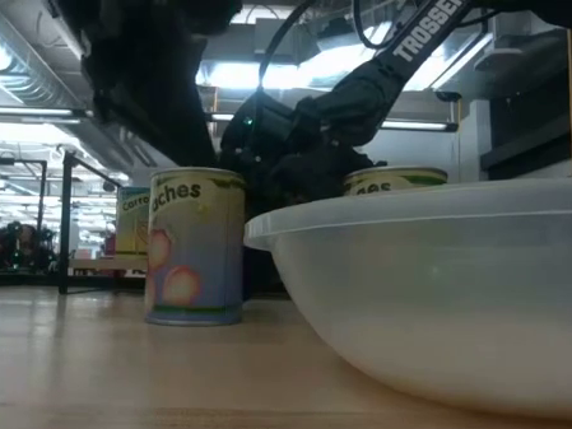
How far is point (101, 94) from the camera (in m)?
0.307
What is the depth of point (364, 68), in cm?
40.3
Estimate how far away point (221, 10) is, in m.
0.280
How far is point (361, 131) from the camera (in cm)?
40.6
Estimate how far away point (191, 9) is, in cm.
26.9
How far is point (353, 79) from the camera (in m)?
0.403
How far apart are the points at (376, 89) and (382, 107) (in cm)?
1.9
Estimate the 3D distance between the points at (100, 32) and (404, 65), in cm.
31.4
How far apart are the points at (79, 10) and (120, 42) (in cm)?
6.9
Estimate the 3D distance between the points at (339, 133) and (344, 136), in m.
0.007
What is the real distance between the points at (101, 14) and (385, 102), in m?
0.290
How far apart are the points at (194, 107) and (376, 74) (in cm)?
22.4
